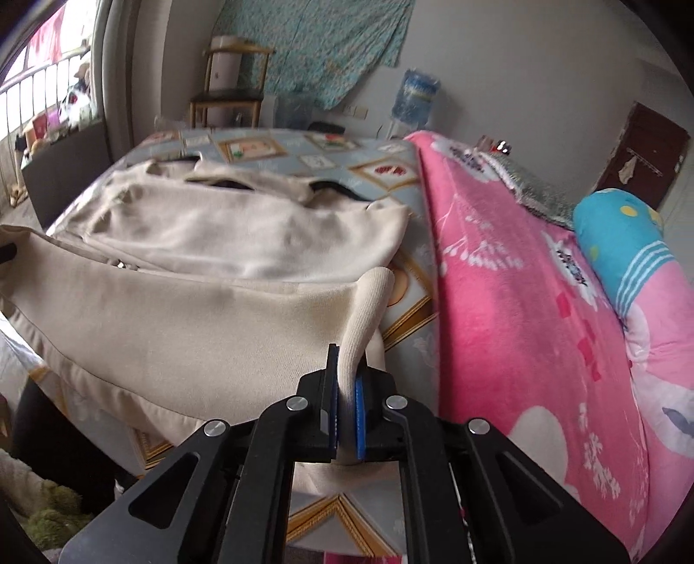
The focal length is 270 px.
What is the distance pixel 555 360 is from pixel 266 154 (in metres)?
0.60

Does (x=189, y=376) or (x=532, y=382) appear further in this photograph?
(x=532, y=382)

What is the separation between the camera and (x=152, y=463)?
128mm

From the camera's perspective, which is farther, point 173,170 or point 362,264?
point 173,170

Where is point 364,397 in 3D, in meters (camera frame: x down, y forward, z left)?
(0.036, 0.082, -0.007)

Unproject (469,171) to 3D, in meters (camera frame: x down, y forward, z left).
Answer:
(-0.298, 0.592, -0.327)

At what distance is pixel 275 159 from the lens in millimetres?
468

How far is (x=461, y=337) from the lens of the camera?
26.9cm

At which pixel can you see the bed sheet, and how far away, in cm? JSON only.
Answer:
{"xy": [269, 148], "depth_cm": 50.0}

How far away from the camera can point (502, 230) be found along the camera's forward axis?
1.402 ft

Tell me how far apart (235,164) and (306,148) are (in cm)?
17.7

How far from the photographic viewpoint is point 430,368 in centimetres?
22.8

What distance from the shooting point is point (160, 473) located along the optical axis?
43mm

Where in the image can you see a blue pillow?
[620, 243]

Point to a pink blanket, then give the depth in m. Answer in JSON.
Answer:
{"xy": [521, 304], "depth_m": 0.292}

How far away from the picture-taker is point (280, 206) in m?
0.32

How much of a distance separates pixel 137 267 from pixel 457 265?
0.39m

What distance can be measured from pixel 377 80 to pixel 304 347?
6.571 ft

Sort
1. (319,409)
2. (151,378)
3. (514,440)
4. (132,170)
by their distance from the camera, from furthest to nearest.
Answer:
(132,170)
(514,440)
(151,378)
(319,409)

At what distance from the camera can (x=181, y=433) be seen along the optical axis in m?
0.14
